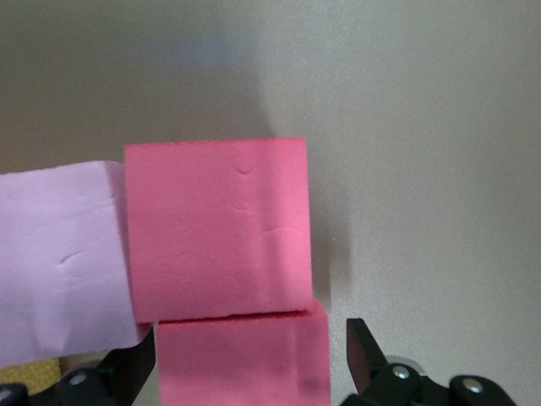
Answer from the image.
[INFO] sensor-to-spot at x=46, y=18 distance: 16.0 centimeters
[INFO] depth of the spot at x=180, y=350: 10.9 centimeters
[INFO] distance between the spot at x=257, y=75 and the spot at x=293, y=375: 13.8 centimeters
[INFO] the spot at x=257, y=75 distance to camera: 16.8 centimeters
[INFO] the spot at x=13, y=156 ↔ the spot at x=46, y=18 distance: 7.0 centimeters
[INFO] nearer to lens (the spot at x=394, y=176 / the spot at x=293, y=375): the spot at x=293, y=375
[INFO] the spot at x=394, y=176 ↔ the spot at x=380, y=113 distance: 3.4 centimeters
